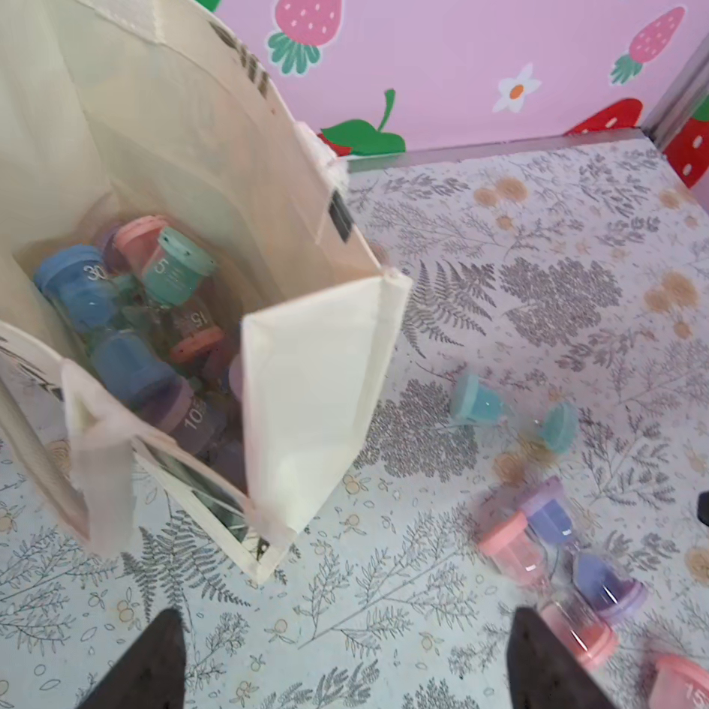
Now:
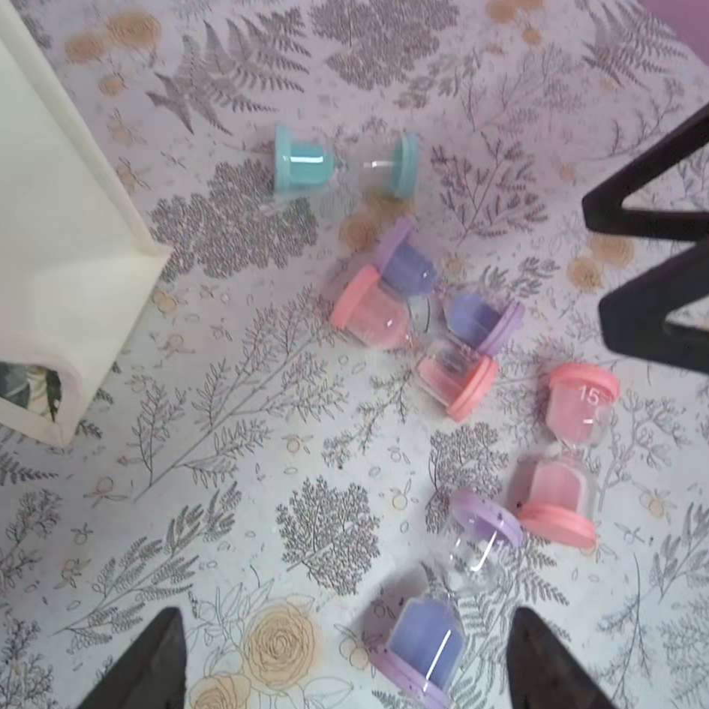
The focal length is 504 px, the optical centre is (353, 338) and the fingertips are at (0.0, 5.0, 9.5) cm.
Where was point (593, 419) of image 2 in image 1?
out of view
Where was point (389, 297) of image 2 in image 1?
[530, 541]
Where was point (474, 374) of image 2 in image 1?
[595, 640]
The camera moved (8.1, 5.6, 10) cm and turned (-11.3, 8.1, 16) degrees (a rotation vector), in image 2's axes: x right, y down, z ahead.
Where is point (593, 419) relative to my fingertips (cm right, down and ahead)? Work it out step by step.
Same point in image 1: out of view, so can't triangulate
Depth ≈ 30.8 cm
Right of the camera ≈ 14.7 cm
Down from the camera ≈ 4.7 cm
Offset = (right, down, depth) - fingertips = (14.7, 4.7, 30.8) - (0.0, 5.0, 9.5) = (14.7, -0.3, 21.3) cm
Would the fingertips close on that exact spot? no
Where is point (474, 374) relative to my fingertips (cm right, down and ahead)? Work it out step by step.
Same point in image 1: (595, 640)
Lens distortion: small, but non-square pixels can throw off triangulation
Depth ≈ 29.7 cm
Right of the camera = (x - centre x) × depth / focal length = (474 - 353) × 29.7 / 504 = 7.1 cm
Down from the camera = (y - centre y) × depth / focal length = (374 - 338) × 29.7 / 504 = 2.1 cm
Offset = (right, down, depth) - fingertips = (7.1, 2.1, 29.7) - (0.0, 5.0, 9.5) = (7.1, -2.9, 20.2) cm
Would the fingertips close on that exact spot? no
